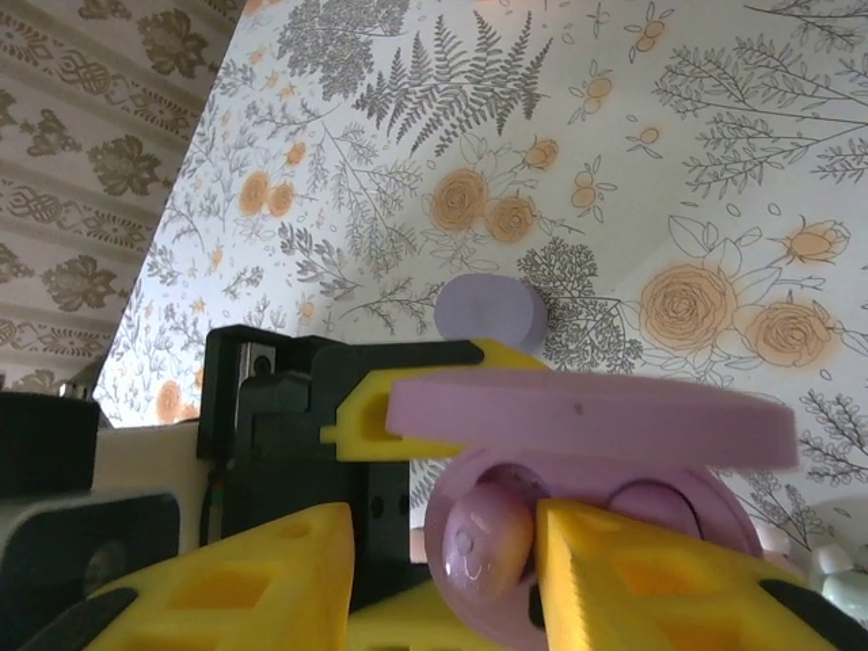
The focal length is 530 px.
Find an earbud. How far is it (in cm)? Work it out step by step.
Position in the image: (475, 549)
Opposite edges: (476, 599), (499, 486)
Apparent size = √((499 - 476)² + (599 - 486)²) = 115 px
True size ≈ 1.9 cm
Depth = focal length · true size / apparent size = 530 · 1.9 / 115 = 8.8 cm
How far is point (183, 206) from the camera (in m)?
0.52
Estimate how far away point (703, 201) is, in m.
0.24
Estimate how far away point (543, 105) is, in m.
0.30
